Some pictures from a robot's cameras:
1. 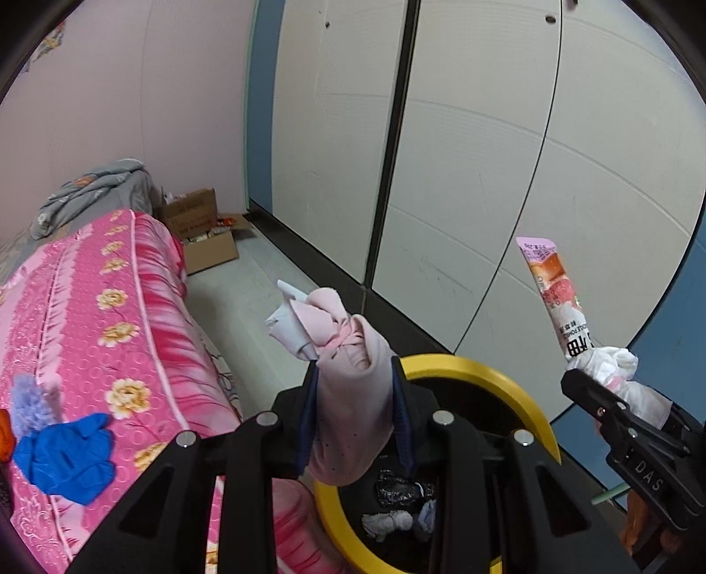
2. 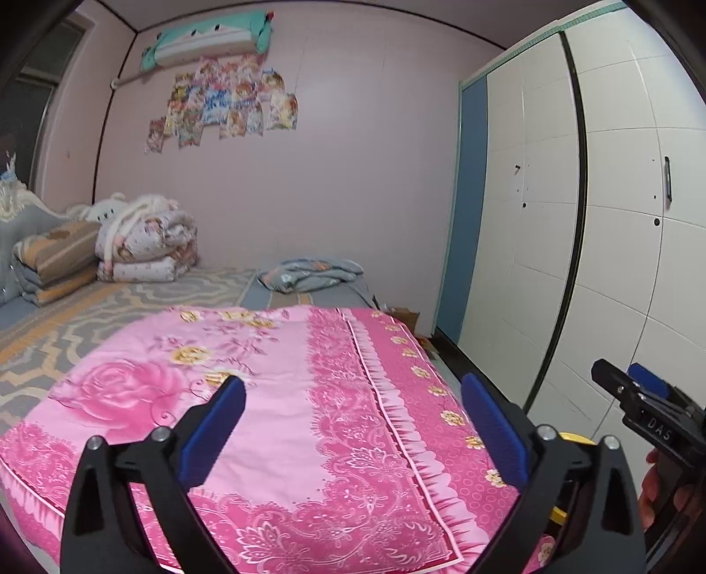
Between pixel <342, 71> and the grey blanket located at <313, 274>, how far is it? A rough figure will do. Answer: 1.48m
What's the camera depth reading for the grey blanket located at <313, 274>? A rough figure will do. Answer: 1.38m
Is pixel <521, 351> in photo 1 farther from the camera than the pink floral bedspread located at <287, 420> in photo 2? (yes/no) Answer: yes
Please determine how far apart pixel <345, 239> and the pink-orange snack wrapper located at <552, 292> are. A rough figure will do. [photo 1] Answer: 0.84m
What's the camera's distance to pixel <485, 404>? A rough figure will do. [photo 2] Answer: 0.09m
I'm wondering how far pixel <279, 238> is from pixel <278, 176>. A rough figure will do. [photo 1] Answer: 0.34m
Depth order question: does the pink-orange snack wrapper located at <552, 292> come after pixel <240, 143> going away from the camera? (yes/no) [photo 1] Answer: no
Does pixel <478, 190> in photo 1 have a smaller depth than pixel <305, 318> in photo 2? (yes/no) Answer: yes
